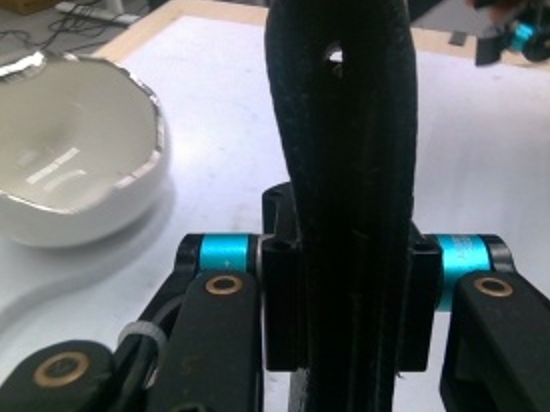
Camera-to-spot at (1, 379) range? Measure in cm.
25.8 cm
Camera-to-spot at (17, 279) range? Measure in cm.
29.2 cm
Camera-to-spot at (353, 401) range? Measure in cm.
8.4 cm
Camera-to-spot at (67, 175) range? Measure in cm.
33.9 cm
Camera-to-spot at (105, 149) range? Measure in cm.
34.1 cm
